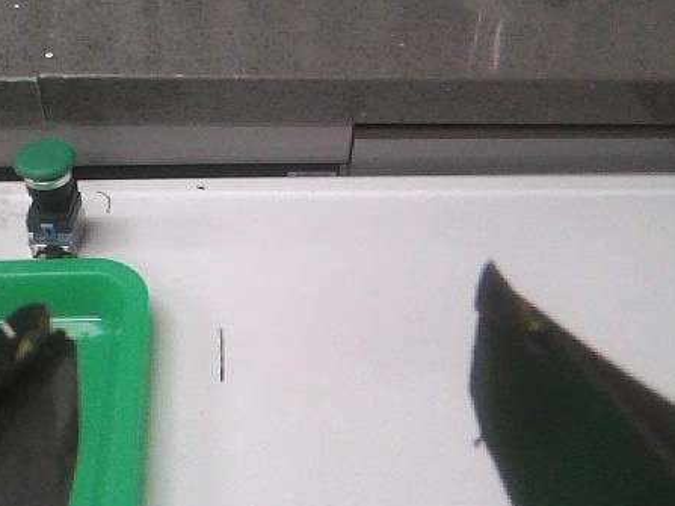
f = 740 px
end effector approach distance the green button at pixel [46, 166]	334 mm
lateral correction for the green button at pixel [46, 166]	Left
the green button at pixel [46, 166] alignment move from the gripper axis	135 mm to the left, 103 mm down
